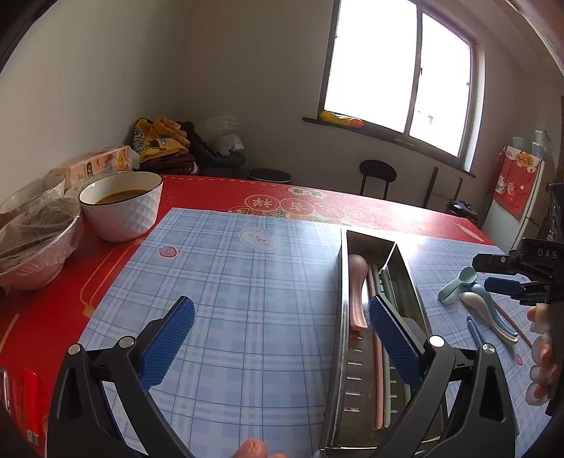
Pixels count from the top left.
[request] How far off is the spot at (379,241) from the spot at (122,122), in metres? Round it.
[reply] Around 0.94 m.
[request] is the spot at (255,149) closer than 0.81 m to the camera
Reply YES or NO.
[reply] NO.
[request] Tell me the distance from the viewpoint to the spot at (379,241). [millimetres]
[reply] About 300 mm.
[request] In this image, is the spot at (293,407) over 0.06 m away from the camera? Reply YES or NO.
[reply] YES.
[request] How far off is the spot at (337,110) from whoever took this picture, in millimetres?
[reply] About 1207 mm.
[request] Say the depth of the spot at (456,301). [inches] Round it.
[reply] Its depth is about 10 in.
